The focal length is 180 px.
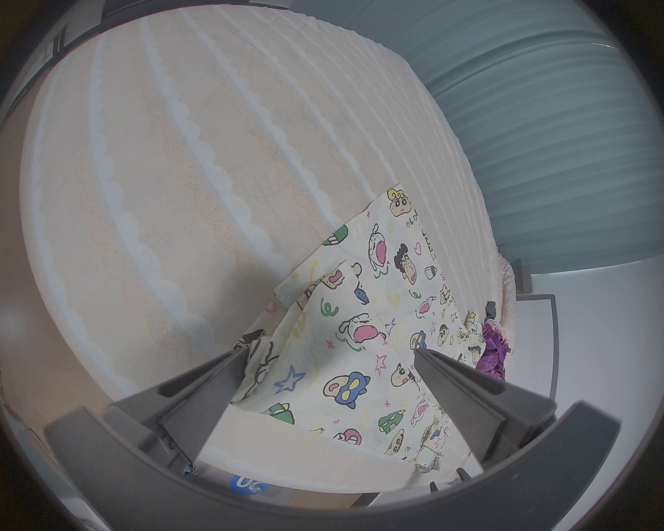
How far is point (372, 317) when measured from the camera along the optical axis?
0.615 feet

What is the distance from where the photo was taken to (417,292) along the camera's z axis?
0.841ft

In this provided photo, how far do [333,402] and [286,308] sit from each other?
0.346 ft

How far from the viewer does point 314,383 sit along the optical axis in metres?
0.13

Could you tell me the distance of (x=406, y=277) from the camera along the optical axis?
0.24 meters

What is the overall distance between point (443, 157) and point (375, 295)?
562 mm

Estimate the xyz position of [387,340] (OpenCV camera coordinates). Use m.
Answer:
(0.067, 0.090, 0.199)

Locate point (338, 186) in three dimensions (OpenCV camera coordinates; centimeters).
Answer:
(0.8, -8.7, 19.0)

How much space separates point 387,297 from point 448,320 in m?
0.22

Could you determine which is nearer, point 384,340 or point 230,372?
point 230,372

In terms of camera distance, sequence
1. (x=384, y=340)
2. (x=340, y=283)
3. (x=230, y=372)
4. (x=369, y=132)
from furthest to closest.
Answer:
(x=369, y=132), (x=384, y=340), (x=340, y=283), (x=230, y=372)

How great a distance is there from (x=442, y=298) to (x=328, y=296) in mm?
266

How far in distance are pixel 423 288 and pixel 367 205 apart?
0.525 ft

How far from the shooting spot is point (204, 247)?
0.11m

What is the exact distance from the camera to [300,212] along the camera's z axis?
160mm

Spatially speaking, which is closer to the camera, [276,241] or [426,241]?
[276,241]

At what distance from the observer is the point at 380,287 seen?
20.5 cm

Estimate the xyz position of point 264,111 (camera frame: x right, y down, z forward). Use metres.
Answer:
(-0.070, -0.161, 0.146)

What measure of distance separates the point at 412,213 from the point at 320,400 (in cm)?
27.6

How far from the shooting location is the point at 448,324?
0.32 meters

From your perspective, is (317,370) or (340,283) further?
(340,283)

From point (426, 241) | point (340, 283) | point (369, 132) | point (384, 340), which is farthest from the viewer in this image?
point (426, 241)

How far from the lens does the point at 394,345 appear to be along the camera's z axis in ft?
0.69
